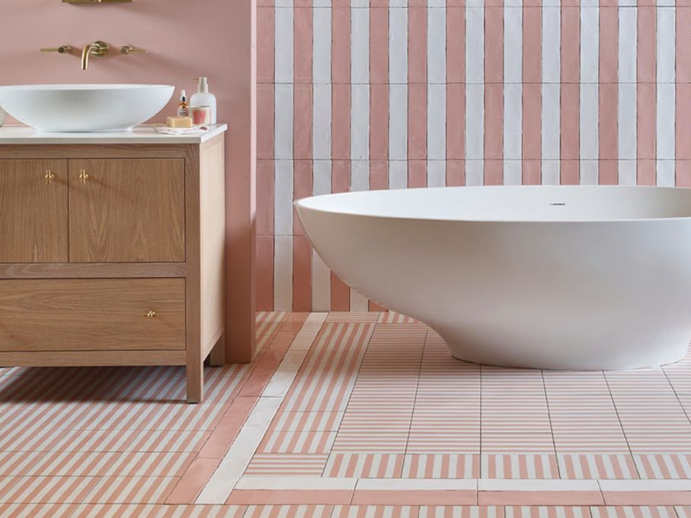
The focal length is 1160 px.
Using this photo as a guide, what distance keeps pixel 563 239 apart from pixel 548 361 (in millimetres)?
503

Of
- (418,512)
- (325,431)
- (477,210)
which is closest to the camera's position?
(418,512)

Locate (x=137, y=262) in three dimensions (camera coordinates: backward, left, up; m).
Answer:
(-3.22, 0.58, -0.01)

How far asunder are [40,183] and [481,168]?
1.81m

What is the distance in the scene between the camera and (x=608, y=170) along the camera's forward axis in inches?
171

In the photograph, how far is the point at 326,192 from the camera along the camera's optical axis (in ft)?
14.6

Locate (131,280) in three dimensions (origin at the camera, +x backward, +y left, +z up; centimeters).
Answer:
(-323, 59, -6)

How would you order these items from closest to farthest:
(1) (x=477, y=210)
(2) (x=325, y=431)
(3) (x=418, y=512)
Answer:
(3) (x=418, y=512) < (2) (x=325, y=431) < (1) (x=477, y=210)

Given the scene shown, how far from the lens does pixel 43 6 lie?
3.58 metres

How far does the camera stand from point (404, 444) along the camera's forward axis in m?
2.80

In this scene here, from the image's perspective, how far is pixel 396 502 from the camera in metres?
2.40

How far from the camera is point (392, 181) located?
14.5 ft

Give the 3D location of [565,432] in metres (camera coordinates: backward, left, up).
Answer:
(-2.88, -0.55, -0.43)

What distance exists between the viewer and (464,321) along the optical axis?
340cm

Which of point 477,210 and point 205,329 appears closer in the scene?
point 205,329

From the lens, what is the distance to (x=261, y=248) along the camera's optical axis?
450cm

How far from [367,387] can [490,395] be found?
0.37 m

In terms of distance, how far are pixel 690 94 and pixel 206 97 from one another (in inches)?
74.0

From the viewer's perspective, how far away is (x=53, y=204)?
3201 millimetres

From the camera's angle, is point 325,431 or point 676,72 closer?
point 325,431

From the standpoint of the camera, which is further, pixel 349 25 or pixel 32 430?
pixel 349 25

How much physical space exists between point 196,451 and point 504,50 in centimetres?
219

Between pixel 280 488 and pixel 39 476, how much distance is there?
21.8 inches
